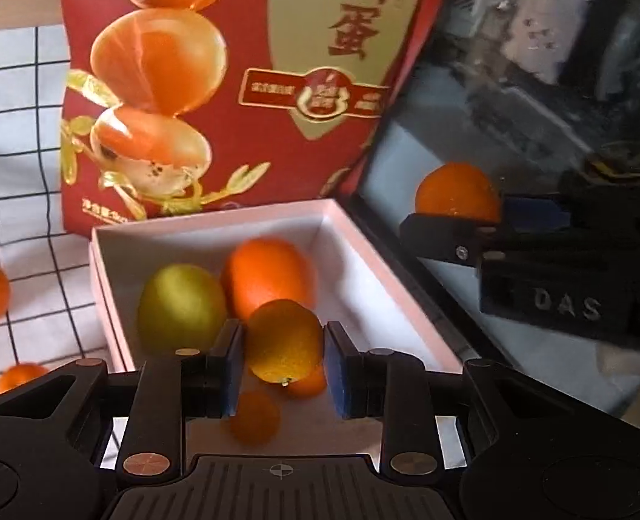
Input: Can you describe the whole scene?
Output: A black two-fingered gripper is holding a small orange fruit above an open white box with a pink rim, which has a yellow-green fruit and some orange fruits inside. Behind the box is a red package with gold decoration and pictures of food, and a white cloth with dark grid lines lies to the left. On the right, a dark shiny surface and another black gripper part marked DAS can be seen, along with another orange fruit.
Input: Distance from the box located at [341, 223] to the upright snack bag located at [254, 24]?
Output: Around 17.6 centimeters
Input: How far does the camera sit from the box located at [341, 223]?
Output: Around 36.8 centimeters
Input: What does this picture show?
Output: A black gripper holds a small orange citrus fruit over an open box with more fruit in it, next to a red package with food pictures on it.
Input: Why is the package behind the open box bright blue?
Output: It isn't blue; the package is mainly red with gold decoration.
